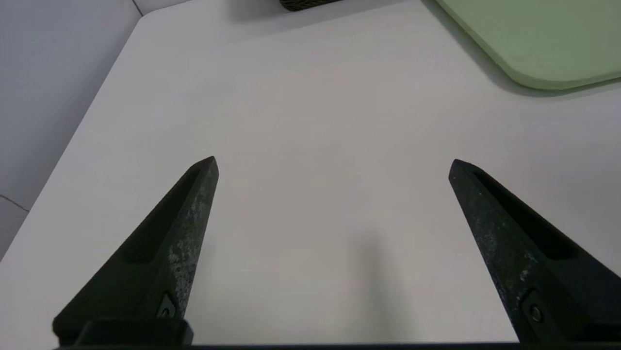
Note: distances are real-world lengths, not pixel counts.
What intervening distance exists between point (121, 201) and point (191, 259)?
206 millimetres

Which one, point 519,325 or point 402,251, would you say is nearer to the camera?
point 519,325

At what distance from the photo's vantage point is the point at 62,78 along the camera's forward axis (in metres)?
0.372

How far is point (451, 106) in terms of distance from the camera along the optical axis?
0.252 meters

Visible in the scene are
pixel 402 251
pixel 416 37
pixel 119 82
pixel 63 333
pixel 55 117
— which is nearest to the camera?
pixel 63 333

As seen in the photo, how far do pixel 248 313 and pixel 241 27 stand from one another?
38.2 centimetres

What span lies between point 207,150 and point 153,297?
223 mm

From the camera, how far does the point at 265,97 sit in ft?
1.025

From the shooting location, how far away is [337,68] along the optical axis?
319mm

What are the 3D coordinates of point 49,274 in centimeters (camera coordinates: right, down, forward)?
(-19.0, 7.1, 22.6)

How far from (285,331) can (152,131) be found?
9.66 inches

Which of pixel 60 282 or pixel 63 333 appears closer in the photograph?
pixel 63 333

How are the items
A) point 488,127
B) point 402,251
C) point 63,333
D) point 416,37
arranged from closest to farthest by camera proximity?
point 63,333 < point 402,251 < point 488,127 < point 416,37

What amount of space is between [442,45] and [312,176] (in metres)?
0.197

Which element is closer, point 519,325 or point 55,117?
point 519,325

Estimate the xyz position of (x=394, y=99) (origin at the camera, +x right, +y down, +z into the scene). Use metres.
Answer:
(0.073, -0.067, 0.272)

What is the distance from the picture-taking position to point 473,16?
32.5 cm

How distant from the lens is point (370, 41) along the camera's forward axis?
340 mm

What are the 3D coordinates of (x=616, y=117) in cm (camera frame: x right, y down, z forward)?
(21.1, -4.1, 21.3)

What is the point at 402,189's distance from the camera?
21.2cm

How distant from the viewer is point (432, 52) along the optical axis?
30.4cm

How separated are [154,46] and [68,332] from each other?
19.03 inches

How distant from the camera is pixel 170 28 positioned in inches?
19.01
